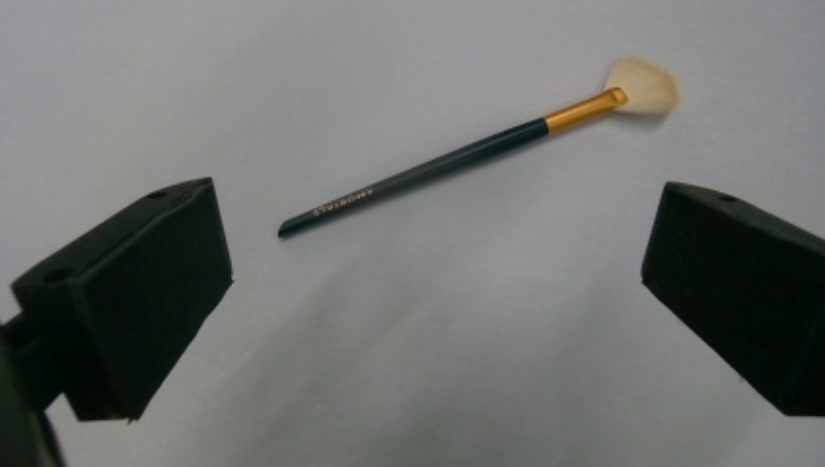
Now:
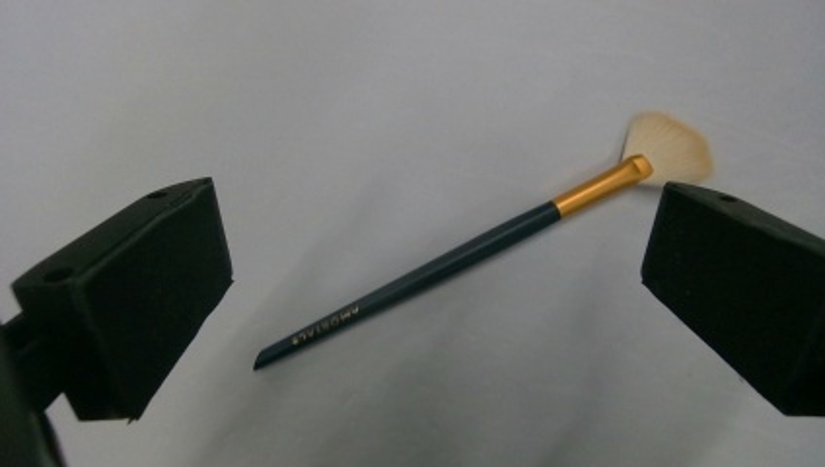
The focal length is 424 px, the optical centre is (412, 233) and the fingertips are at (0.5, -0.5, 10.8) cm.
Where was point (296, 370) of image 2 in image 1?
[317, 245]
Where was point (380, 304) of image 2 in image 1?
[390, 189]
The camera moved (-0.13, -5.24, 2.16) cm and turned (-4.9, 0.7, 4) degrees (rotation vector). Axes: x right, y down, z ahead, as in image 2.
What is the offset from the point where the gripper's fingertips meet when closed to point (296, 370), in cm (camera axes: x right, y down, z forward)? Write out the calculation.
Match in image 1: (317, 245)
Lens distortion: small
Without the rotation = (317, 245) rotated by (4.9, -0.7, -4) degrees = (311, 216)
Parallax in y = 216 - 370 = -154 px
Pixels from centre = 216 - 233 = -17 px
Depth = (focal length * move down - pixels from centre * move ahead) / parallax = (424 * (-5.24) - (-17) * 2.16) / (-154) = (-2221.76 - (-36.72)) / (-154) = -2185.04 / (-154) = 14.2 cm
Right of the camera = (x - centre x) * depth / focal length = (296 - 412) * 14.2 / 424 = -3.9 cm
Down from the camera = (y - centre y) * depth / focal length = (370 - 233) * 14.2 / 424 = 4.6 cm
Offset = (right, down, depth) - fingertips = (-3.9, 4.6, 14.2) - (0.5, -0.5, 10.8) = (-4.4, 5.1, 3.4) cm
Between the fingers? no
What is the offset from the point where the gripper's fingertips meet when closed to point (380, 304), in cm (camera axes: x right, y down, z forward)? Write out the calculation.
Match in image 1: (390, 189)
Lens distortion: small
Without the rotation = (390, 189) rotated by (4.9, -0.7, -4) degrees = (380, 154)
Parallax in y = 154 - 304 = -150 px
Pixels from centre = 154 - 233 = -79 px
Depth = (focal length * move down - pixels from centre * move ahead) / parallax = (424 * (-5.24) - (-79) * 2.16) / (-150) = (-2221.76 - (-170.64)) / (-150) = -2051.12 / (-150) = 13.7 cm
Right of the camera = (x - centre x) * depth / focal length = (380 - 412) * 13.7 / 424 = -1.0 cm
Down from the camera = (y - centre y) * depth / focal length = (304 - 233) * 13.7 / 424 = 2.3 cm
Offset = (right, down, depth) - fingertips = (-1.0, 2.3, 13.7) - (0.5, -0.5, 10.8) = (-1.5, 2.8, 2.9) cm
Between the fingers? no
